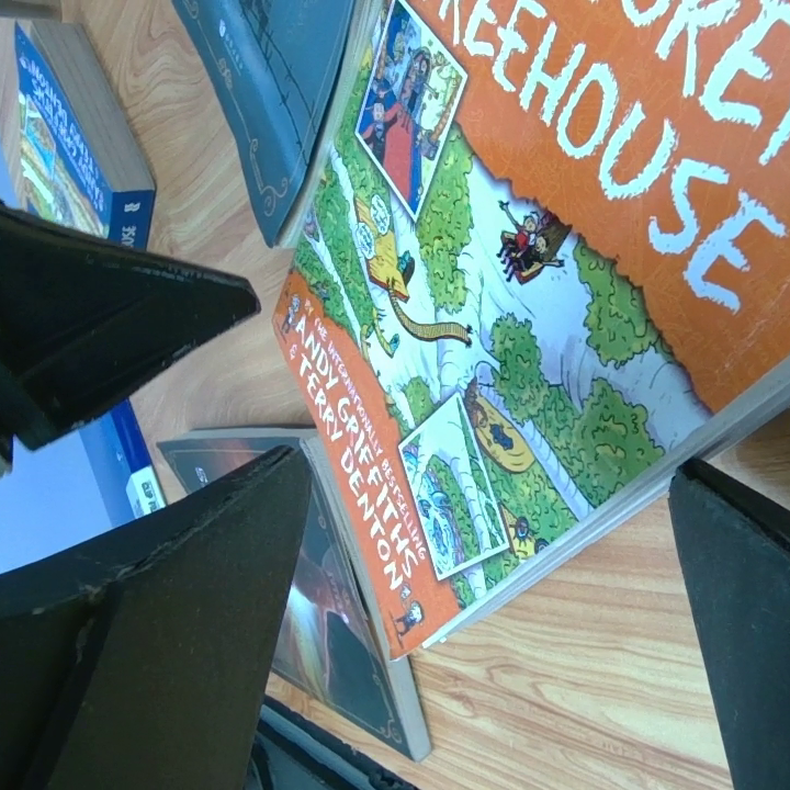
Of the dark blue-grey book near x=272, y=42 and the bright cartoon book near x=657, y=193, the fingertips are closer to the bright cartoon book.
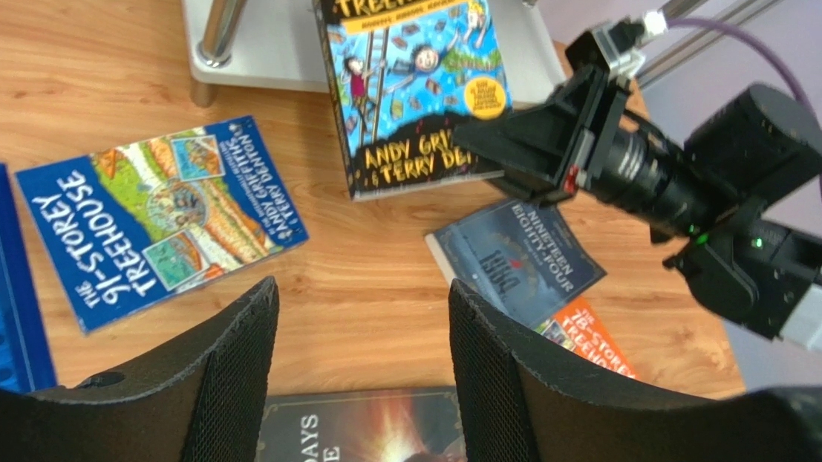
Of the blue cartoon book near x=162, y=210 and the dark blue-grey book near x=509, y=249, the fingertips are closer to the blue cartoon book.
